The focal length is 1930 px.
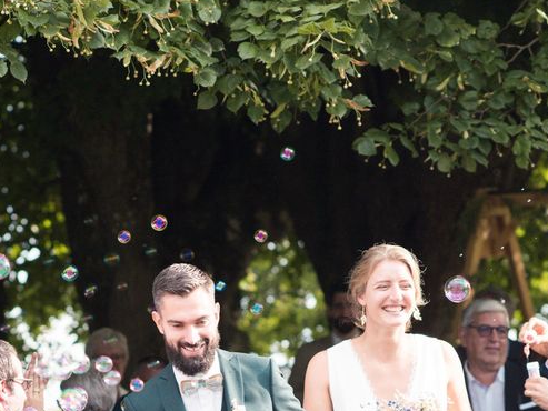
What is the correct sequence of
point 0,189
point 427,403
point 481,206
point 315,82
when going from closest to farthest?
point 427,403
point 315,82
point 481,206
point 0,189

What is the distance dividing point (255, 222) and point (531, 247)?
4143 mm

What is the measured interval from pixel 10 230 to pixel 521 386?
954 centimetres

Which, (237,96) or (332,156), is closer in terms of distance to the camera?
(237,96)

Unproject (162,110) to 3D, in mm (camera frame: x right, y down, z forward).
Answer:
(-958, -819, 16615)

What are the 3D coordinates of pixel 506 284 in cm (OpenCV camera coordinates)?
(251, 86, 2081)

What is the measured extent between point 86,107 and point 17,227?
476 centimetres

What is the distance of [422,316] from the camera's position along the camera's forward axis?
14647 millimetres

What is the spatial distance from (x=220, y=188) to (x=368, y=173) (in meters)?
2.66

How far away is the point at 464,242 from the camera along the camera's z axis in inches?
569

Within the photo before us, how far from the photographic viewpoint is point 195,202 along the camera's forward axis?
17287mm

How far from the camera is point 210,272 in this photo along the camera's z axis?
1738 centimetres

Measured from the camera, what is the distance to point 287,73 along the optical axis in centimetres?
1074

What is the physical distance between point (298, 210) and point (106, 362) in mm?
6513

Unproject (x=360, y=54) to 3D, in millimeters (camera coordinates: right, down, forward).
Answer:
(509, -883, 11302)

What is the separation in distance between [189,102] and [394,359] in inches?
318

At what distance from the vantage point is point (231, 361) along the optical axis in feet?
24.2

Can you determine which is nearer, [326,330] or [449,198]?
[449,198]

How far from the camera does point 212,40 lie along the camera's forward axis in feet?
34.8

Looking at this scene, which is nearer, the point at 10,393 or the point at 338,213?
the point at 10,393

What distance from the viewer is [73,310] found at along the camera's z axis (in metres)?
22.3

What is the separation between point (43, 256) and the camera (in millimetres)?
19554

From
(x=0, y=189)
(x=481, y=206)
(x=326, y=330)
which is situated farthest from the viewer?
(x=326, y=330)
